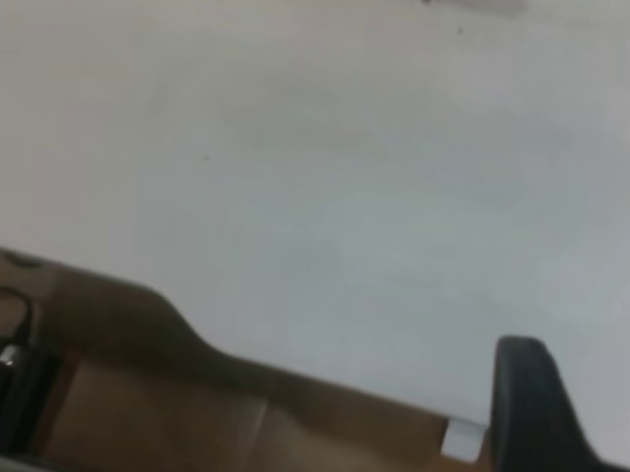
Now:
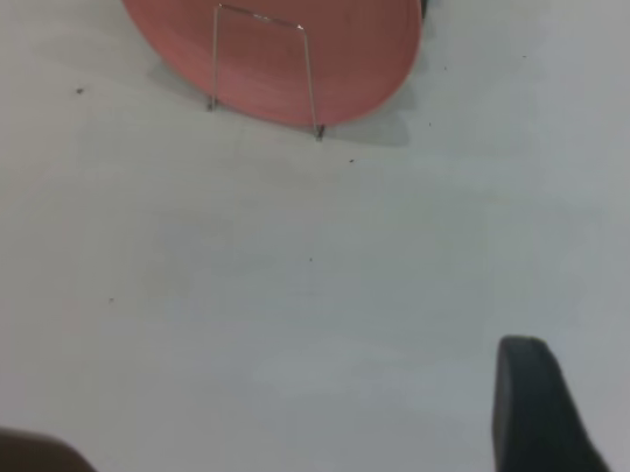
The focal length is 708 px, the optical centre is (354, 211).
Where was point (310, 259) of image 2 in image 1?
[406, 134]
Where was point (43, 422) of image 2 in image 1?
[141, 271]
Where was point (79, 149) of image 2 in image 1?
out of view
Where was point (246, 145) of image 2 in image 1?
[347, 3]
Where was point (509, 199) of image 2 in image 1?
[628, 84]
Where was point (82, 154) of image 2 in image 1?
[179, 2]
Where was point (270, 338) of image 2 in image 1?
[359, 212]
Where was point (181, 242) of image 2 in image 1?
[275, 106]
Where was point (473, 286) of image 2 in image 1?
[575, 176]
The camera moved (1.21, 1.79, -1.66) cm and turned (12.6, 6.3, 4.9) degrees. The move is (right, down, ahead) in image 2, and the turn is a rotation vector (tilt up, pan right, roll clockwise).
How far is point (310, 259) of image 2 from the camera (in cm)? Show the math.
In image 1: (406, 134)
Lens distortion: small
With the camera's turn undone = (406, 134) rotated by (-12.6, -6.3, -4.9) degrees = (328, 289)
Shift in y = 289 − 259 = 30 px
Pixels from centre = 289 − 211 = 78 px
Depth = (focal length × move down − pixels from centre × move ahead) ÷ shift = (708 × 1.79 − 78 × (-1.66)) ÷ 30 = (1267.32 − (-129.48)) ÷ 30 = 1396.8 ÷ 30 = 46.6 cm
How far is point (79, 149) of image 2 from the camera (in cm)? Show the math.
In image 1: out of view, so can't triangulate
Estimated depth ≈ 50.0 cm
